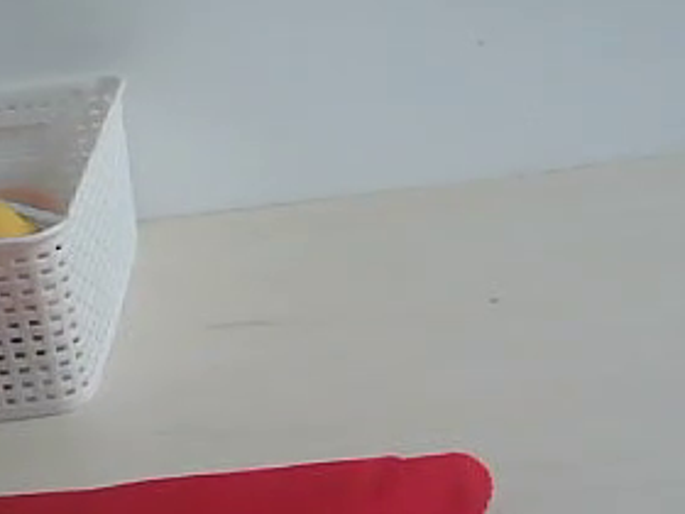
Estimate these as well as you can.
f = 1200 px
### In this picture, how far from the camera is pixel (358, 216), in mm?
689 mm

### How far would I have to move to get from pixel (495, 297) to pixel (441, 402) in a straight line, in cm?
9.5 cm

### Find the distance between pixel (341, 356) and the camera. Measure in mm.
550 mm

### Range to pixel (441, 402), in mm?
507 mm

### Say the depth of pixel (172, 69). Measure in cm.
67.9 cm

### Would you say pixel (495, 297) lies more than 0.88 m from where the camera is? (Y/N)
N

